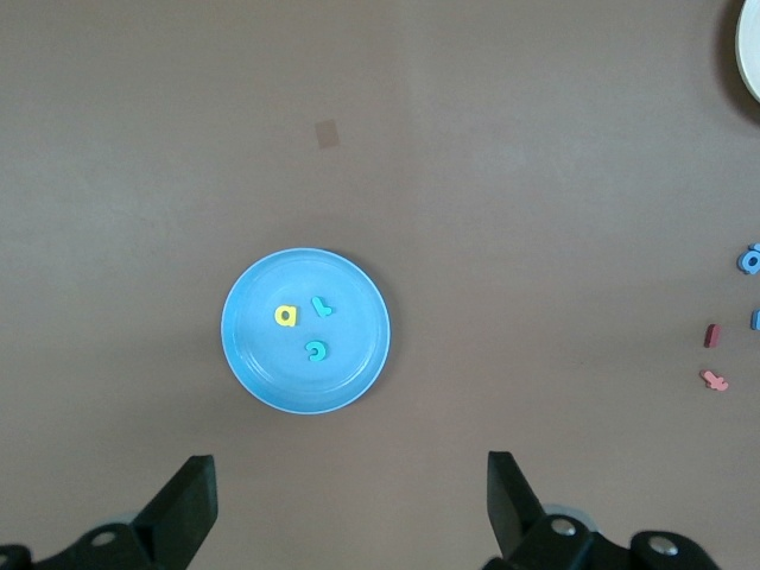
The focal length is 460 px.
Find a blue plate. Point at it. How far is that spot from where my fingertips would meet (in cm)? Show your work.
Where the fingertips would meet: pixel (354, 464), depth ≈ 16.4 cm
Blue plate: pixel (304, 315), depth ≈ 55.5 cm
Ahead = object depth - fingertip depth = 55.5 - 16.4 = 39.1 cm
Right of the fingertips ≈ -8.5 cm
Down from the fingertips ≈ -3.2 cm
Straight-line distance = sqrt(ahead^2 + right^2 + down^2) = sqrt(39.1^2 + (-8.5)^2 + (-3.2)^2) = 40.1 cm
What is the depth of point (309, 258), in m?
0.538
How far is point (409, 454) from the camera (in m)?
0.583
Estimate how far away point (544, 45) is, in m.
0.515
